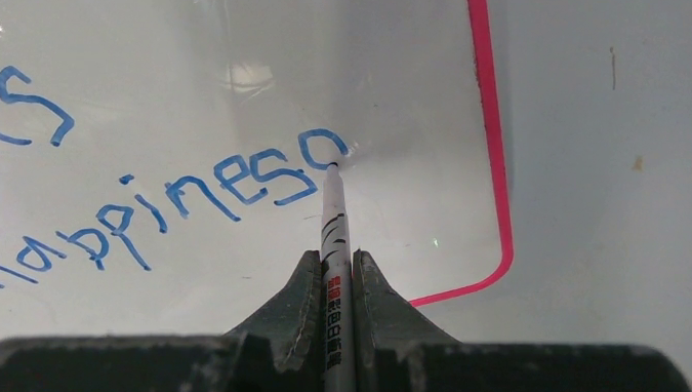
Range to the spot at <442, 324> in cm? Just the number.
=> 26.8
The spot at <567, 2> or the spot at <373, 166>, farther from camera?
=> spot at <567, 2>
I'd like the distance from the camera to the spot at <522, 25>. Answer in cm. Just the number.
=> 27.6
Which is closest to the camera between the spot at <127, 214> and the spot at <484, 78>?
=> spot at <484, 78>
From this vantage point, how far off is the spot at <520, 21> in cm? Just the number.
=> 27.7
